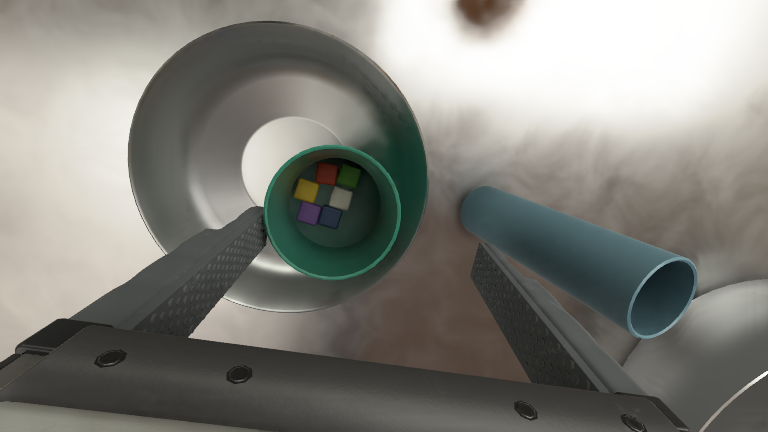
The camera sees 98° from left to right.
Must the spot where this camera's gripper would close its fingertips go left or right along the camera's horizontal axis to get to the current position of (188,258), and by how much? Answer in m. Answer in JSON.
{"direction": "left", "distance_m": 0.066}

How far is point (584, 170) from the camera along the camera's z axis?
295 millimetres

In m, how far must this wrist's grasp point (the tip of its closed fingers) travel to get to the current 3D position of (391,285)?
0.12

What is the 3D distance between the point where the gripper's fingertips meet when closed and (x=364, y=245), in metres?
0.04

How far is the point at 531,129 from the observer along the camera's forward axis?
11.09 inches

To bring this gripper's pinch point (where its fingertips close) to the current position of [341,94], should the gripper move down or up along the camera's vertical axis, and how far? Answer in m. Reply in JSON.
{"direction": "up", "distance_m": 0.108}

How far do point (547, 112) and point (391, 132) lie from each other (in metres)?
0.13

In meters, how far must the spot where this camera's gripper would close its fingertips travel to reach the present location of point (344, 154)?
0.06

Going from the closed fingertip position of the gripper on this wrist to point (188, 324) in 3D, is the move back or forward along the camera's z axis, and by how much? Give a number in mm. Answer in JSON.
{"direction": "back", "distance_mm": 89}

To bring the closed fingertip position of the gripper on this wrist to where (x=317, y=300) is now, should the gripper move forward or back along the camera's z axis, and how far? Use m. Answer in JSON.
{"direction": "forward", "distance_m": 0.056}

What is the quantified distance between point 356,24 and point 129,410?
0.867 feet

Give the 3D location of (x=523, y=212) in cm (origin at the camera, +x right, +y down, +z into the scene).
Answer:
(9.5, -0.2, 22.8)

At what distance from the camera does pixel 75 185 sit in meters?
0.28

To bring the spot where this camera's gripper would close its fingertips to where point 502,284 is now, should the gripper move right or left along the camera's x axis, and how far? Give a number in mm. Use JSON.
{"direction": "right", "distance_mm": 66}

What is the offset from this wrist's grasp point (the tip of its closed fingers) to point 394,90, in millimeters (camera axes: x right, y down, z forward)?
(13, -98, 8)

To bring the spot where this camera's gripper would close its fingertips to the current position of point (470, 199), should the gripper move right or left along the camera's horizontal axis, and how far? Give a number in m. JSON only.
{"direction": "right", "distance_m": 0.079}

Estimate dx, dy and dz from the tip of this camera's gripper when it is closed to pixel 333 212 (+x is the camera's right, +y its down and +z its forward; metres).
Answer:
(-0.032, -0.020, 0.050)

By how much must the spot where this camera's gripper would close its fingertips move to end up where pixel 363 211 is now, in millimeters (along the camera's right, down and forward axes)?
(-10, -21, 64)

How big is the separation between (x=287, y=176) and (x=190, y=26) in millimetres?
144

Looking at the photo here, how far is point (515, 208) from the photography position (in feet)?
0.78
